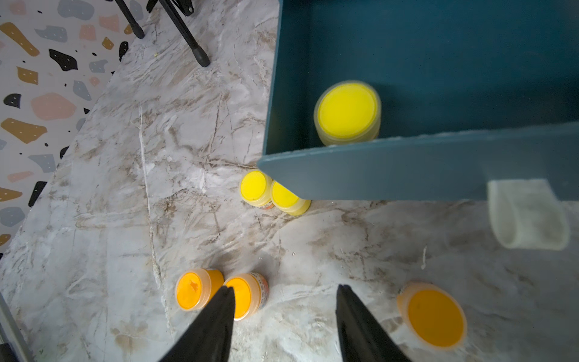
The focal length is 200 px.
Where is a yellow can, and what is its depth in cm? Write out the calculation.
Position in the image: (348, 106)
Edges: (314, 117), (380, 107)
Apparent size = √((380 - 314)² + (117 - 107)²) = 67 px
Real size ≈ 3.3 cm
Distance = focal length × real size / apparent size = 200 × 3.3 / 67 = 9.9 cm
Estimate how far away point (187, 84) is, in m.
0.342
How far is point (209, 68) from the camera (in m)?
0.335
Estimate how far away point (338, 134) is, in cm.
10.3
